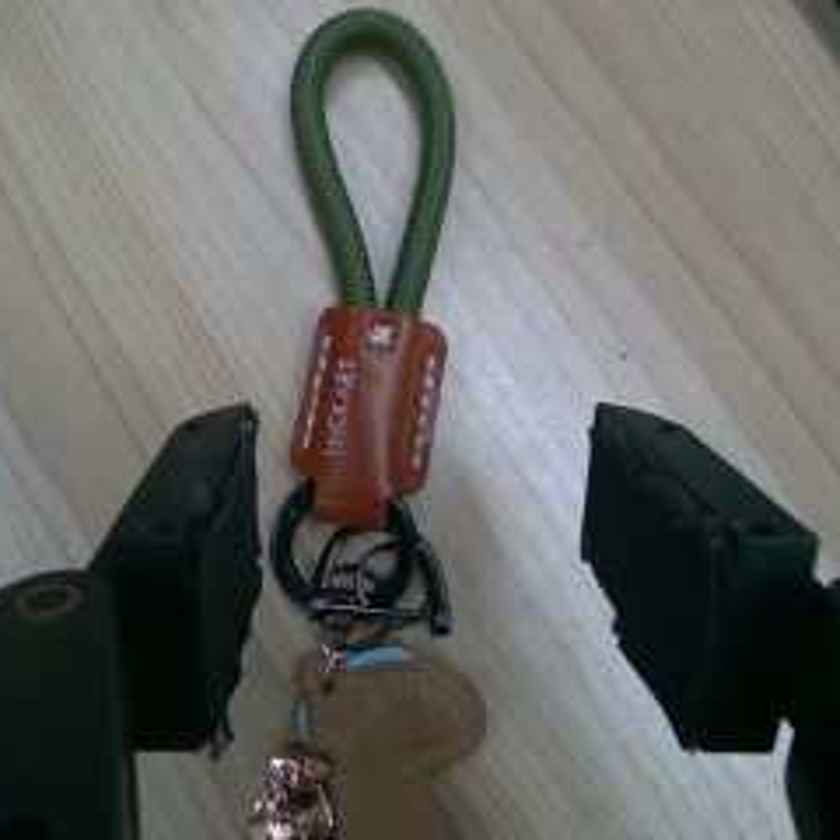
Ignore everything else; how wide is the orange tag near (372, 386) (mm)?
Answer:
25 millimetres.
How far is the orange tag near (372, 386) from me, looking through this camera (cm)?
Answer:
13.9 centimetres.
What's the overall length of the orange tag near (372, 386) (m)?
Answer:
0.039 metres.
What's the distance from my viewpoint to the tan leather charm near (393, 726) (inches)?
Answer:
5.4 inches.
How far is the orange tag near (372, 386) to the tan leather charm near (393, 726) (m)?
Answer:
0.062 metres.
